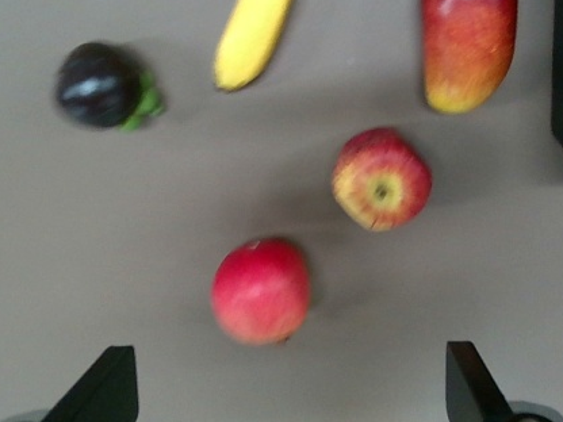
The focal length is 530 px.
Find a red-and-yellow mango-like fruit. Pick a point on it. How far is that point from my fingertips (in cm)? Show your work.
Where the fingertips would meet: pixel (294, 355), depth ~ 16.4 cm
Red-and-yellow mango-like fruit: pixel (468, 2), depth ~ 32.3 cm
Forward = object depth - fingertip depth = 32.3 - 16.4 = 15.9 cm
Right of the fingertips ~ 9.8 cm
Down from the fingertips ~ -15.8 cm
Distance = sqrt(forward**2 + right**2 + down**2) = sqrt(15.9**2 + 9.8**2 + (-15.8)**2) = 24.5 cm
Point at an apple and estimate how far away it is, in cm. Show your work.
Position in the image: (382, 179)
Edge pixels: (345, 143), (413, 217)
Size in pixels = sqrt((413 - 345)**2 + (217 - 143)**2) = 100 px
Physical size ~ 7.1 cm
Depth = focal length * physical size / size in pixels = 530 * 7.1 / 100 = 37.6 cm
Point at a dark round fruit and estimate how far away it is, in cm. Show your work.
Position in the image: (99, 89)
Edge pixels: (86, 124), (112, 46)
Size in pixels = sqrt((112 - 86)**2 + (124 - 46)**2) = 82 px
Physical size ~ 5.8 cm
Depth = focal length * physical size / size in pixels = 530 * 5.8 / 82 = 37.5 cm
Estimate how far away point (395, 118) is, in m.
0.405
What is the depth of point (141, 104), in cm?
38.3
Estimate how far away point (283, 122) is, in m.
0.409
